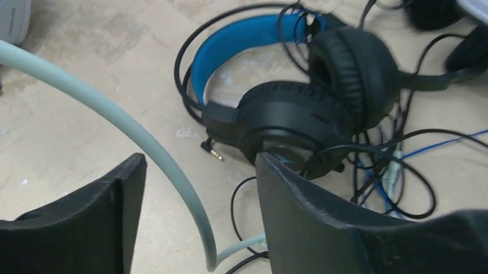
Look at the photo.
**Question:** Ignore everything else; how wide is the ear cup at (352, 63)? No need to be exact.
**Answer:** I'd say 5 cm.

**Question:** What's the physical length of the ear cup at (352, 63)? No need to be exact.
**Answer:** 9 cm, roughly.

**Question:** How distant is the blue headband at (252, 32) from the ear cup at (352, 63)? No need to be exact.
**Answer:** Roughly 15 cm in a straight line.

